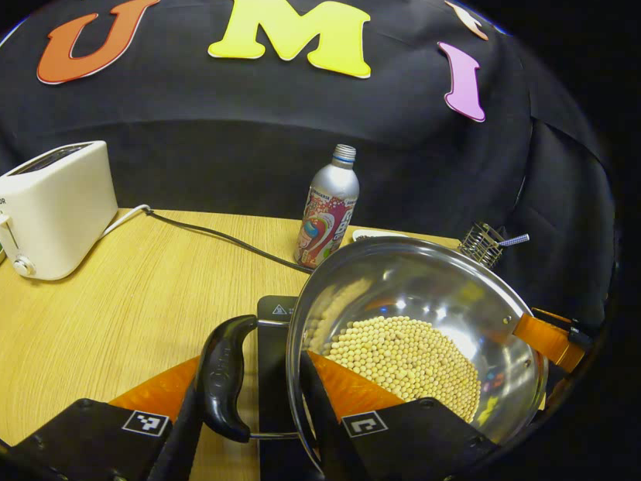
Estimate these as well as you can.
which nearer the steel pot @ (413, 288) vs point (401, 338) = point (401, 338)
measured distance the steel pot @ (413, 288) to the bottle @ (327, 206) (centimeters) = 14.4
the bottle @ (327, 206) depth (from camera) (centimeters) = 28.6
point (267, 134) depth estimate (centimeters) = 45.1
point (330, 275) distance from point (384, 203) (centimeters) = 47.3
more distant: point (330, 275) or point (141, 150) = point (141, 150)
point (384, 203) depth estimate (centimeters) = 61.6
